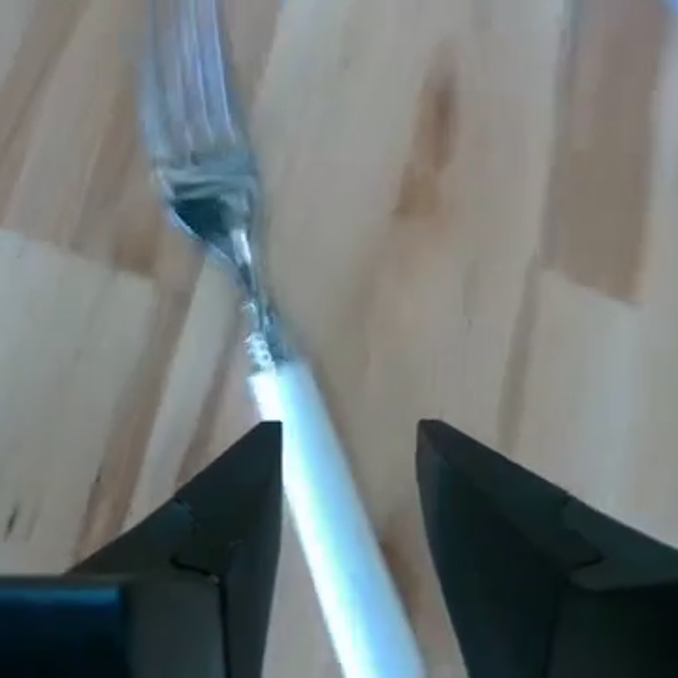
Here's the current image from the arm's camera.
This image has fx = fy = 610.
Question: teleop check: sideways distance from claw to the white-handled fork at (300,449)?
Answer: Left: 10 millimetres

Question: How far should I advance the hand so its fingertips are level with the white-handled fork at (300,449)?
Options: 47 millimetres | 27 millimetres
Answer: 27 millimetres

